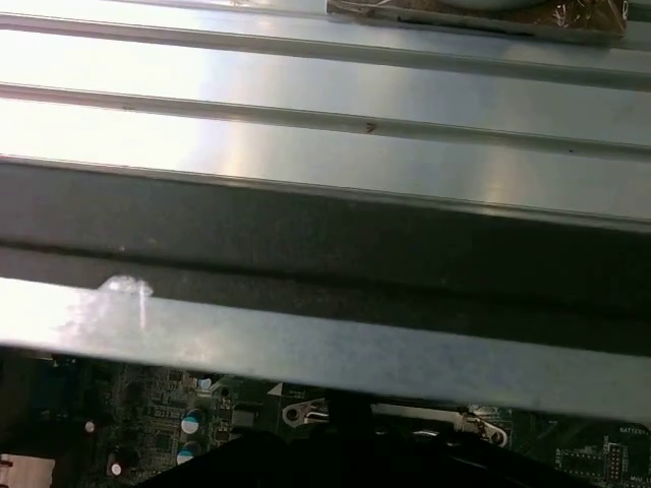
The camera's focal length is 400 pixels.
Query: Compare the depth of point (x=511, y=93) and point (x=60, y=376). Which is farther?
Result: Point (x=511, y=93), by depth.
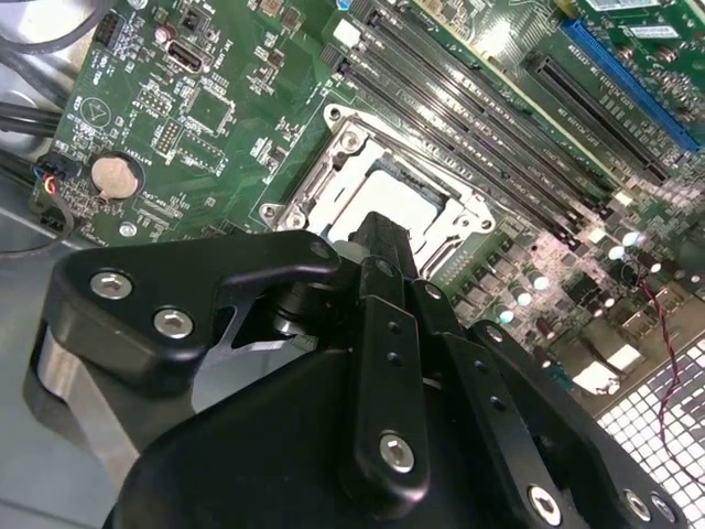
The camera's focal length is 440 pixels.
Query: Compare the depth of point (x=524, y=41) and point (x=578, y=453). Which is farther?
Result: Point (x=524, y=41), by depth.
